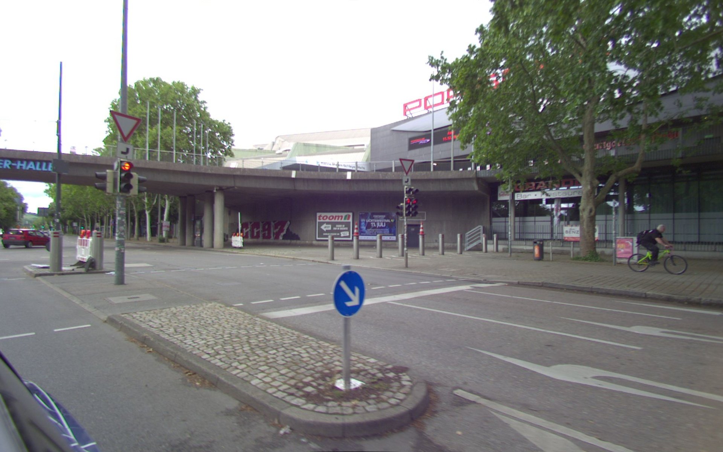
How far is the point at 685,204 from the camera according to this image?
23.8 metres

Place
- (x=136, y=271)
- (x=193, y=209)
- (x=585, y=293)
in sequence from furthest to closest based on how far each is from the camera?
(x=193, y=209) > (x=136, y=271) > (x=585, y=293)

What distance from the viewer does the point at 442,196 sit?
34.3 meters

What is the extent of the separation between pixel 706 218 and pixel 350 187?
2387 centimetres

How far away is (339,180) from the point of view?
31748mm

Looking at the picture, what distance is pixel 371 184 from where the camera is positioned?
31.7 m

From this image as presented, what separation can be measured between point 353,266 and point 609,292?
414 inches

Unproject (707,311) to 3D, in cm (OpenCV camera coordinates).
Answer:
(713, 171, 762)

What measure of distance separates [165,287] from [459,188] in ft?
79.7

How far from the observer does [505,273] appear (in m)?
14.3

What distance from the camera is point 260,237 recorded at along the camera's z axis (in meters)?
45.2

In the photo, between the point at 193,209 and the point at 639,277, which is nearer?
the point at 639,277

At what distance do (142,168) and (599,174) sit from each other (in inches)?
1214

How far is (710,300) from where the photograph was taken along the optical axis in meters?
8.77

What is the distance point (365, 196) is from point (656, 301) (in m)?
28.0

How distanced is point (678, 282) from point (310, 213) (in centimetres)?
3020

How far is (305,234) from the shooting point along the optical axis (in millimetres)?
38086

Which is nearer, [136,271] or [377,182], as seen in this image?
[136,271]

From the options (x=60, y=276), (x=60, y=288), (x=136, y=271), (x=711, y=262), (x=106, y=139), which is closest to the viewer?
(x=60, y=288)

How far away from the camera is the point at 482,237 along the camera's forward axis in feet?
96.5

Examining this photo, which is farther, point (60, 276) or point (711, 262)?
point (711, 262)

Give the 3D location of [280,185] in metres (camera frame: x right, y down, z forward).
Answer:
(-6.46, -3.30, 32.33)

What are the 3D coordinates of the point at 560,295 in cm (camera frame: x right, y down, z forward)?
(521, 174, 959)
